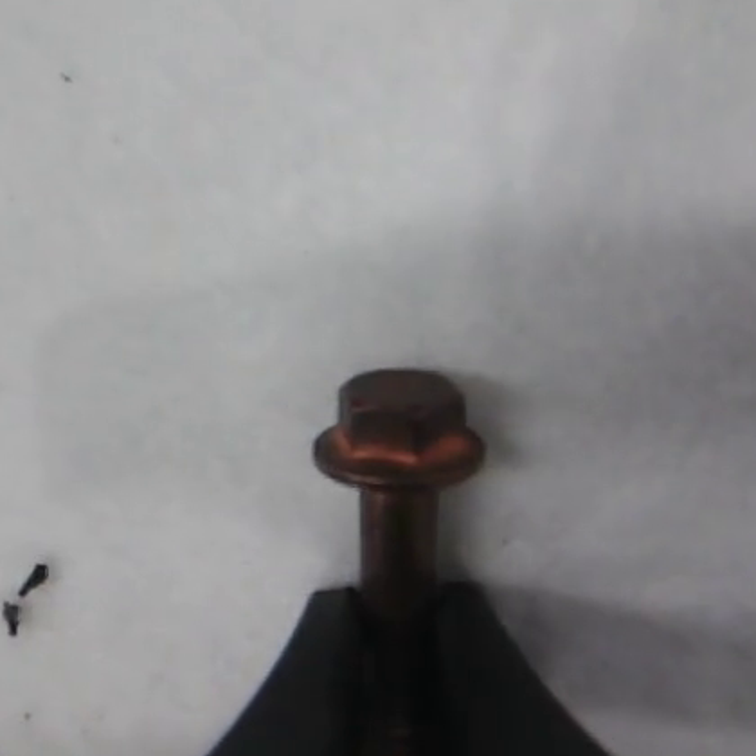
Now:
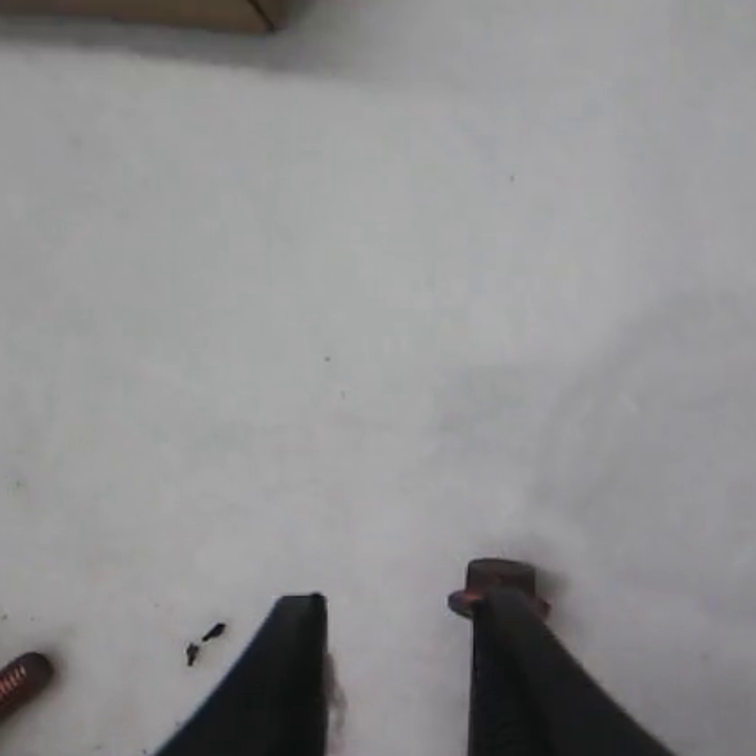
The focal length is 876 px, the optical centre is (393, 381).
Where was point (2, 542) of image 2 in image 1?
out of view
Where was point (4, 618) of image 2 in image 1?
out of view
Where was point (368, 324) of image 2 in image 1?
out of view
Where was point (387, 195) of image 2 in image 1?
out of view
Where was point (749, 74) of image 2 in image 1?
out of view
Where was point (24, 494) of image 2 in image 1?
out of view
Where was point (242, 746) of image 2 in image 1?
on the gripper
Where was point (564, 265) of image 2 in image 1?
out of view
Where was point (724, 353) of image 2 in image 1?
out of view
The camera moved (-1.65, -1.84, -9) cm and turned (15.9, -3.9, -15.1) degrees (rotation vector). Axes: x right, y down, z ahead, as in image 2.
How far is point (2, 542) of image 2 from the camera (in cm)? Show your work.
In image 1: out of view, so can't triangulate
Estimated depth ~ 21.9 cm
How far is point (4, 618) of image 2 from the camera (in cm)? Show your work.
In image 1: out of view, so can't triangulate
Estimated depth ~ 21.8 cm
